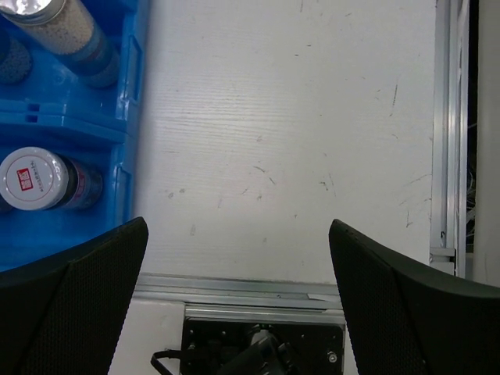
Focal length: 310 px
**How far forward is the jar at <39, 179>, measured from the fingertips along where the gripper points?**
around 4.3 inches

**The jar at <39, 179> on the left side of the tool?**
yes

